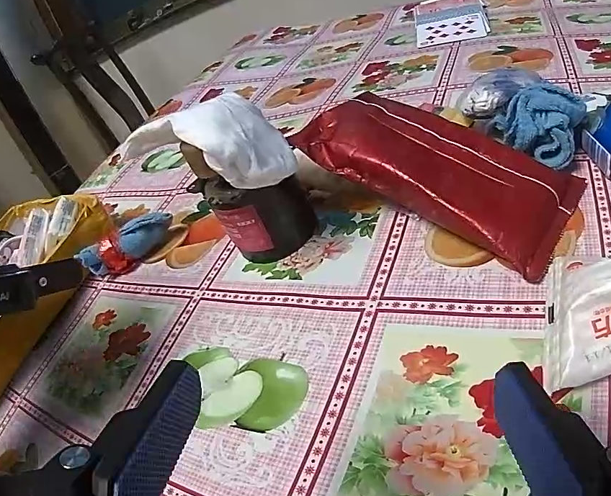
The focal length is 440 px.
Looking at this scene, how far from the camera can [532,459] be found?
80 millimetres

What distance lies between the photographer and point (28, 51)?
161.3 cm

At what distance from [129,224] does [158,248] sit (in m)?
0.033

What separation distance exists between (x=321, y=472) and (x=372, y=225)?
0.512ft

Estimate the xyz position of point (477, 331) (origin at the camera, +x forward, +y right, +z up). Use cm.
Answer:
(19.1, 7.9, -3.9)

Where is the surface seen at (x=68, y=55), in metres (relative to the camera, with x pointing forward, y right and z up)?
(1.212, -0.794, 0.626)

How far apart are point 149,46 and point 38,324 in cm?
174.0

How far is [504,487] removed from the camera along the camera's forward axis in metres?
0.134

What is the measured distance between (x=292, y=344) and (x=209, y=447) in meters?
0.070

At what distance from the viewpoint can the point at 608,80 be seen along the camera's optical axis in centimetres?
29.9

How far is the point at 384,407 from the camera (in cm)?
18.2

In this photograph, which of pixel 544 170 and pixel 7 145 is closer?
pixel 544 170

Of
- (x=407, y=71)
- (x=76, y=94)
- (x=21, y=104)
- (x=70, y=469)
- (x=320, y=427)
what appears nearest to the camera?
(x=70, y=469)

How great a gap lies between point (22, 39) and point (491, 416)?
2.236 m

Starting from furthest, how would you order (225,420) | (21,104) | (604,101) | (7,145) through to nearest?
(7,145)
(21,104)
(604,101)
(225,420)

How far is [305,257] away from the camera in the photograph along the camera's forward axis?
279 mm

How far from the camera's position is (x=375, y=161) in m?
0.243

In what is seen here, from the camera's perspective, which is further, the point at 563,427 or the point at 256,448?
the point at 256,448

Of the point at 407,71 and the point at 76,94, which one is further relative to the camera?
the point at 76,94

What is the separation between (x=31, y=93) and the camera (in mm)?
1650

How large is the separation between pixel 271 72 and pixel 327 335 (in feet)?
1.602

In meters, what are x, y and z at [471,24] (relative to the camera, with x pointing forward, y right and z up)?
(0.476, 0.202, 0.280)

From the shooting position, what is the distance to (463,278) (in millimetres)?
217
